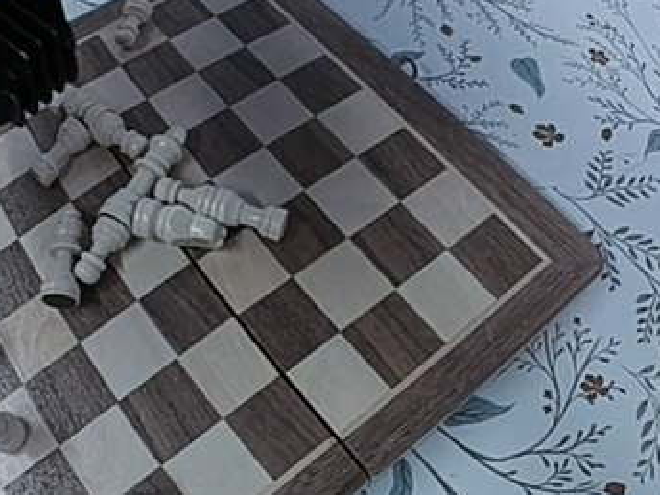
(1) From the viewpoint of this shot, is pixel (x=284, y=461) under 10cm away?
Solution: No
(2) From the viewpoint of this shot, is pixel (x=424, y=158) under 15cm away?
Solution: No
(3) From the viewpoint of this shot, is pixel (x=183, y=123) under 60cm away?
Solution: Yes
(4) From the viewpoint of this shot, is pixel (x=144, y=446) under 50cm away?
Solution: Yes
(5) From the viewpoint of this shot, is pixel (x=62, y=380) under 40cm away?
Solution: Yes
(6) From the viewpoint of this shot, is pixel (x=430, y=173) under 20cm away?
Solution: No
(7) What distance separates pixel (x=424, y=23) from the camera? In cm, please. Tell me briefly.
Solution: About 37.8cm from the camera.
